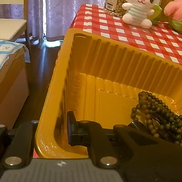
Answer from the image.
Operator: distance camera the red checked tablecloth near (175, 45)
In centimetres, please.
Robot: 51.5 centimeters.
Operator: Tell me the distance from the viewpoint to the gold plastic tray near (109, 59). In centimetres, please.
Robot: 25.3 centimeters.
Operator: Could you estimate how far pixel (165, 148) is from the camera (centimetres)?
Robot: 7.1 centimeters.
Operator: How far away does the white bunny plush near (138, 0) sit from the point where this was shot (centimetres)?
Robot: 48.1 centimeters.
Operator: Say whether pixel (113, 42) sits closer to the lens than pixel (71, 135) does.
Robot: No.
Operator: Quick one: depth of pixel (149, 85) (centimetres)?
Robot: 28.1 centimeters.
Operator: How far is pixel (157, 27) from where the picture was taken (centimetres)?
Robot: 60.5 centimeters.
